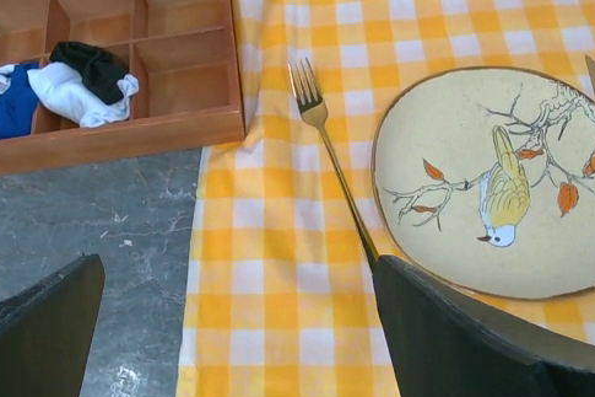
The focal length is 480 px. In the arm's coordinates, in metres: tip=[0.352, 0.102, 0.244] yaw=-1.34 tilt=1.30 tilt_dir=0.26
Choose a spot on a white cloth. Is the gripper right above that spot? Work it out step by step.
White cloth: pixel (57, 85)
Going straight down, the gripper lands at: (275, 354)
Offset right in the image ≈ -0.176 m
Offset up in the image ≈ 0.217 m
Image right, in the arm's axes = (cos(yaw), sin(yaw)) = (cos(-1.34), sin(-1.34)) = (0.229, -0.973)
Image up, in the arm's axes = (-sin(yaw), cos(yaw)) = (0.973, 0.229)
Move = offset right · image right + offset up · image up = -0.176 · (0.229, -0.973) + 0.217 · (0.973, 0.229) = (0.171, 0.221) m
Target = tip + move = (0.352, 0.102) + (0.171, 0.221) = (0.523, 0.323) m
Distance to move = √(0.171² + 0.221²) = 0.279 m
Lined up (within 0.02 m)? 0.279 ≥ 0.02, so no
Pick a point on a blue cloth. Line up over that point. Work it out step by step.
Blue cloth: pixel (5, 117)
Going straight down, the gripper lands at: (275, 354)
Offset right in the image ≈ -0.220 m
Offset up in the image ≈ 0.191 m
Image right, in the arm's axes = (cos(yaw), sin(yaw)) = (cos(-1.34), sin(-1.34)) = (0.229, -0.973)
Image up, in the arm's axes = (-sin(yaw), cos(yaw)) = (0.973, 0.229)
Move = offset right · image right + offset up · image up = -0.220 · (0.229, -0.973) + 0.191 · (0.973, 0.229) = (0.135, 0.258) m
Target = tip + move = (0.352, 0.102) + (0.135, 0.258) = (0.487, 0.360) m
Distance to move = √(0.135² + 0.258²) = 0.291 m
Lined up already (within 0.02 m)? 0.291 ≥ 0.02, so no
